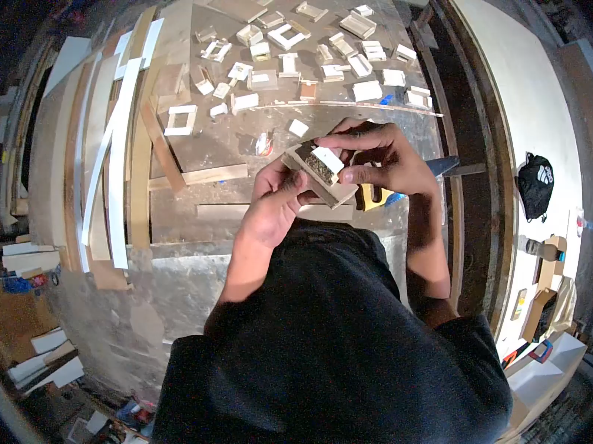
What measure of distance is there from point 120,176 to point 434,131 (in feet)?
3.502

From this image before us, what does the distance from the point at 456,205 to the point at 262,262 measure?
1.300m

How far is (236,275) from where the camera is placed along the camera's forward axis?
1.042 ft

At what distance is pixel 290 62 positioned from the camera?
1.984 feet

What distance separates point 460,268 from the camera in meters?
1.174

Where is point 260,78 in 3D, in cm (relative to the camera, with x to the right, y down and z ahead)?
(-10.9, -44.3, 60.3)

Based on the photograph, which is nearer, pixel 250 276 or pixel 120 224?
pixel 250 276

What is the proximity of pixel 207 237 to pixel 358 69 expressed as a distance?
722 mm

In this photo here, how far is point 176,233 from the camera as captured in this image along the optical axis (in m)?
0.678

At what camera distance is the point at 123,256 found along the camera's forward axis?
2.130 feet

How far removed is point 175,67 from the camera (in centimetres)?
61.2

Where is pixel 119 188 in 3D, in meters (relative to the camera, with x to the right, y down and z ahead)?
(-0.610, -0.115, 0.613)

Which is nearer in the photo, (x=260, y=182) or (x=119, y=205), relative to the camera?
(x=260, y=182)

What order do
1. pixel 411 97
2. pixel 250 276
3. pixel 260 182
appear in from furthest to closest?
pixel 411 97 > pixel 250 276 > pixel 260 182

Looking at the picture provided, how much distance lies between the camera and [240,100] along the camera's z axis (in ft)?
2.035

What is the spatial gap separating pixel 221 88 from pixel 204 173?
0.288 metres

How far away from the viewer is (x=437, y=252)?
29.2cm

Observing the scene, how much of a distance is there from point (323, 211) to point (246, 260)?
0.371 m

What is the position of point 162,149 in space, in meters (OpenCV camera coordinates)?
(-0.424, -0.231, 0.613)

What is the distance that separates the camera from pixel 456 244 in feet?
3.788

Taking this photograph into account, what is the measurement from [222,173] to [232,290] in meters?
0.446

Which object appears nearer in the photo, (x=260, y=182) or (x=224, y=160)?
(x=260, y=182)

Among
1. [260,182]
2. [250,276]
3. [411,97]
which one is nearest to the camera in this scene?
[260,182]
